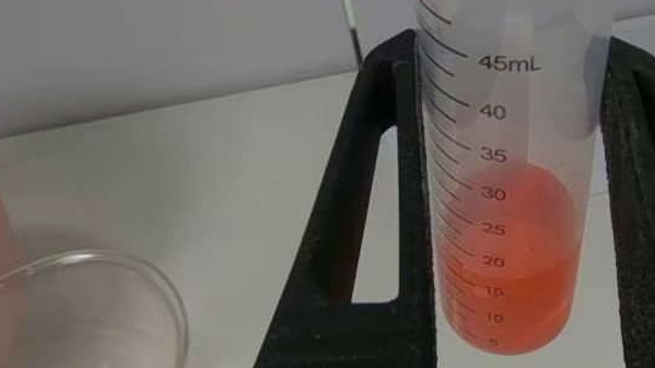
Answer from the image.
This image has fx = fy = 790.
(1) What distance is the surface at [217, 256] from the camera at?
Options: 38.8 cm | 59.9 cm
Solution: 38.8 cm
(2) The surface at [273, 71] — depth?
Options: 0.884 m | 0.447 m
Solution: 0.447 m
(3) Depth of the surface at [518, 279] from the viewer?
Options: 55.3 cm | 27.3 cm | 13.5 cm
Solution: 13.5 cm
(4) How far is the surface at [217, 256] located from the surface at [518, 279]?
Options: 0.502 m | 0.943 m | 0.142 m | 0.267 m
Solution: 0.267 m
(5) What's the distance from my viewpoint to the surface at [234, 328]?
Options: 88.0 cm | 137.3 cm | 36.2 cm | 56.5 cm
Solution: 36.2 cm
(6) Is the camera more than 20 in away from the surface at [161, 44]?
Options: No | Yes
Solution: No
